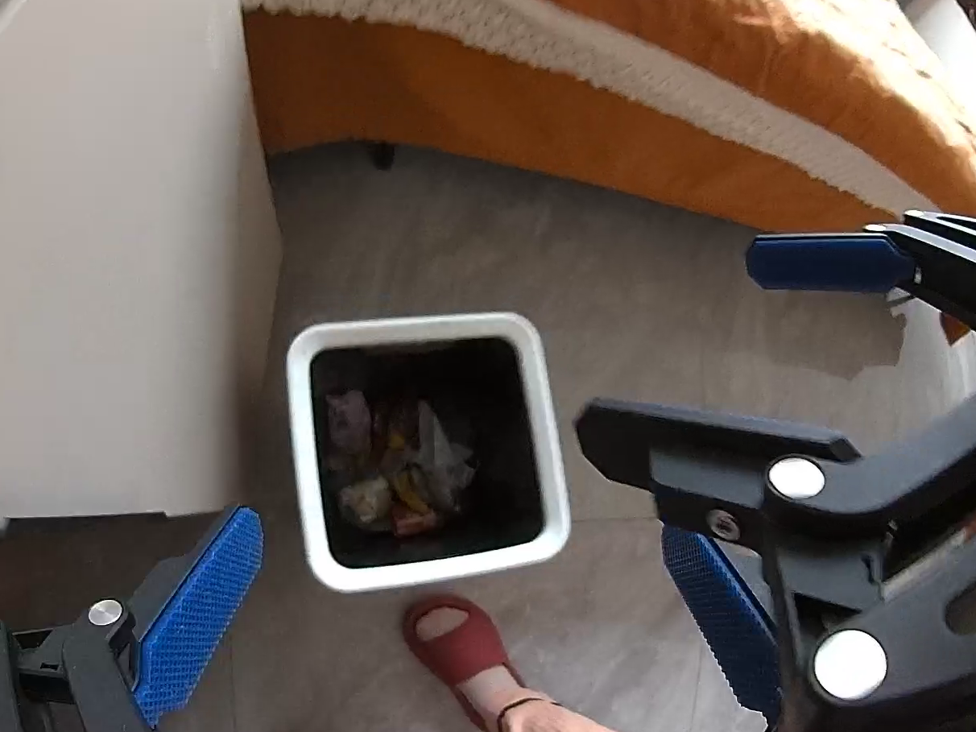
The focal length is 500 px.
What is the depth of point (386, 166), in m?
0.761
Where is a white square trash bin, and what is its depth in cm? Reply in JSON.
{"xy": [476, 368], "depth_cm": 51.1}
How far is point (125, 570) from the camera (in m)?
0.522
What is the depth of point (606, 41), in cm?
39.1
